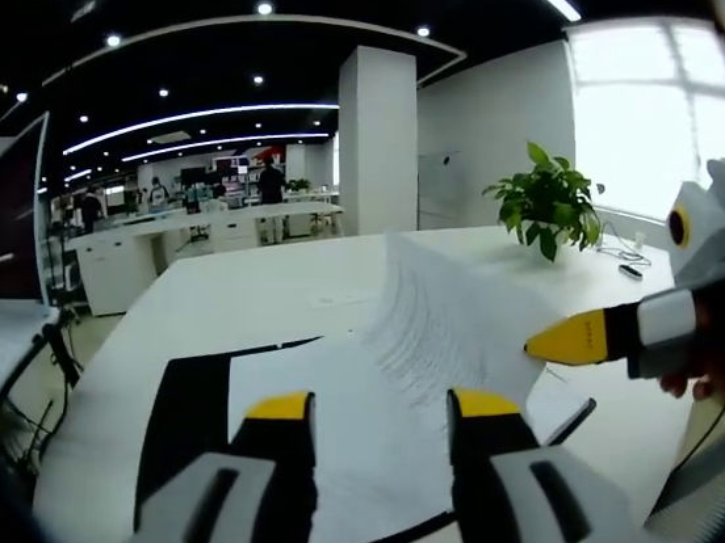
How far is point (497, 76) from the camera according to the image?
90.68 inches

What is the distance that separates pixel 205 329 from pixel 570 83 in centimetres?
301.0

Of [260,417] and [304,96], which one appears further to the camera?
[304,96]

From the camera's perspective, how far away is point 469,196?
119.62 inches

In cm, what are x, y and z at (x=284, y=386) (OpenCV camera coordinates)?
(-9.5, 13.7, 30.2)

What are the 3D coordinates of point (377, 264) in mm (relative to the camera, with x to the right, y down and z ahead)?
(42, -20, 772)

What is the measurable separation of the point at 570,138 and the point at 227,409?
280.5cm

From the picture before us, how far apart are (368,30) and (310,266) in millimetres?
3067

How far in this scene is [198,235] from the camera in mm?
4823

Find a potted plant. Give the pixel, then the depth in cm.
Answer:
(550,201), 65.5 cm

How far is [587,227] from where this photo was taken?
66.1cm

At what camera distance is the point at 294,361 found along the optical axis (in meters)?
0.349

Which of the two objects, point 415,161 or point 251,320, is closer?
point 251,320

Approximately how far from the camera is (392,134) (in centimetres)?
270.7

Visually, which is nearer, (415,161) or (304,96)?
(415,161)

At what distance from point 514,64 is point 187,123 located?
6.046 m

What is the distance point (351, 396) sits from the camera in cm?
28.1

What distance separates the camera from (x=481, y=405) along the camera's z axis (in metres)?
0.086

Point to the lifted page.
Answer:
[444,314]
